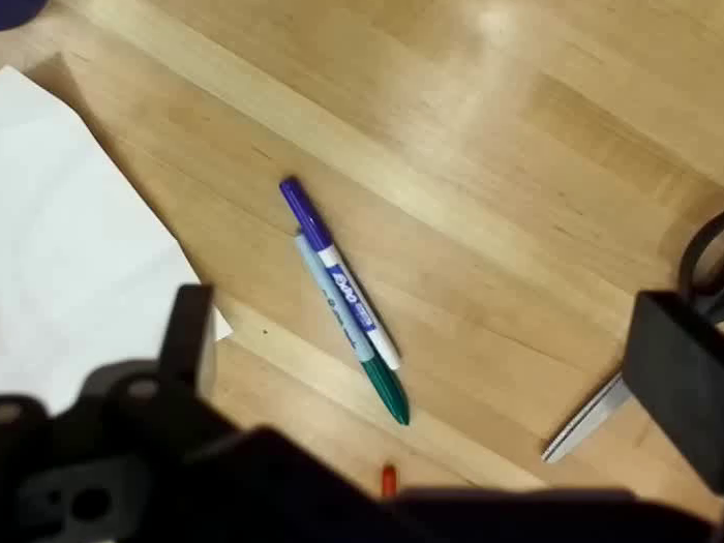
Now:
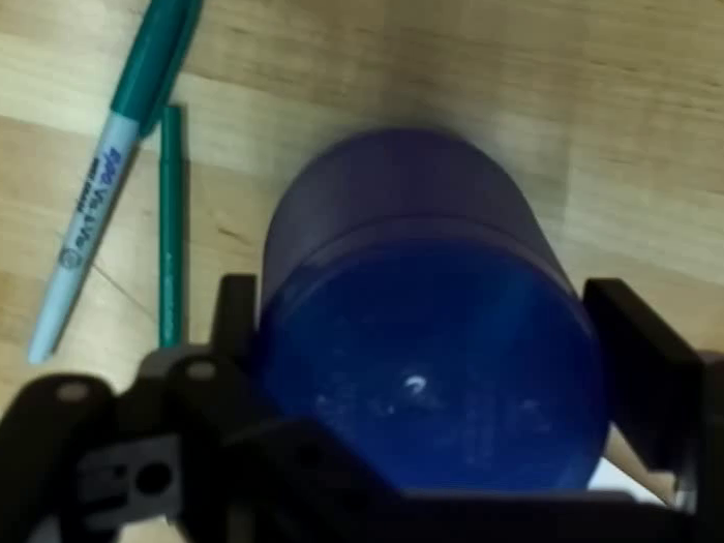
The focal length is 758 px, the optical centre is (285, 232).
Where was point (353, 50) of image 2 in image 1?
out of view
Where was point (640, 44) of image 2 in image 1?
out of view
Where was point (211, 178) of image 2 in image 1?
out of view
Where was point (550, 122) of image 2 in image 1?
out of view
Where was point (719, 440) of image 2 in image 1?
on the gripper
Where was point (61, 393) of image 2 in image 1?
on the gripper
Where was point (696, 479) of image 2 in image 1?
on the gripper
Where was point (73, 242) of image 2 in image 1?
out of view
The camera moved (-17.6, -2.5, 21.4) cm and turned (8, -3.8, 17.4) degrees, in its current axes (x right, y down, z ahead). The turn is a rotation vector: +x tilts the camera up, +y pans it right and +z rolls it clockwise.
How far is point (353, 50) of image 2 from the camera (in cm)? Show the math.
Same point in image 1: out of view, so can't triangulate
Depth by eye ≈ 22.6 cm
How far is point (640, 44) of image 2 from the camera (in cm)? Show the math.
Same point in image 1: out of view, so can't triangulate
Depth by eye ≈ 21.7 cm
